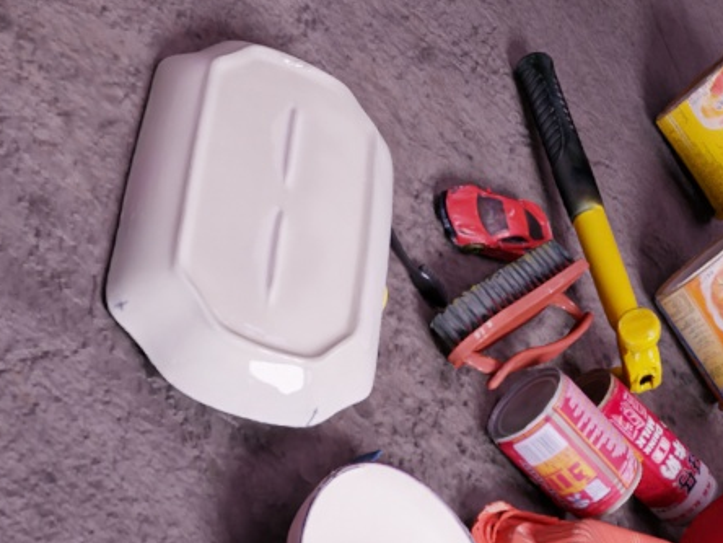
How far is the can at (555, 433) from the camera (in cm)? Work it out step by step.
Edge pixels: (504, 383), (624, 502)
Real span across the line of sight ≈ 11.5 cm
Span in pixels = √((624 - 504)² + (502 - 383)²) = 169 px
Focal length ≈ 1490 px
Depth = focal length × real span / span in pixels = 1490 × 11.5 / 169 = 101.4 cm
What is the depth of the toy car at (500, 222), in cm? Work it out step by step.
Edge pixels: (434, 203), (553, 238)
Real span across the line of sight ≈ 8.9 cm
Span in pixels = √((553 - 434)² + (238 - 203)²) = 124 px
Depth = focal length × real span / span in pixels = 1490 × 8.9 / 124 = 106.9 cm
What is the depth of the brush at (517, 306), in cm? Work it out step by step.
Edge pixels: (442, 347), (587, 264)
Real span across the line of sight ≈ 11.4 cm
Span in pixels = √((587 - 442)² + (347 - 264)²) = 167 px
Depth = focal length × real span / span in pixels = 1490 × 11.4 / 167 = 101.7 cm
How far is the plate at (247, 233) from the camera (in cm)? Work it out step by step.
Edge pixels: (252, 43), (252, 421)
Real span across the line of sight ≈ 21.8 cm
Span in pixels = 421 - 43 = 378 px
Depth = focal length × real span / span in pixels = 1490 × 21.8 / 378 = 85.9 cm
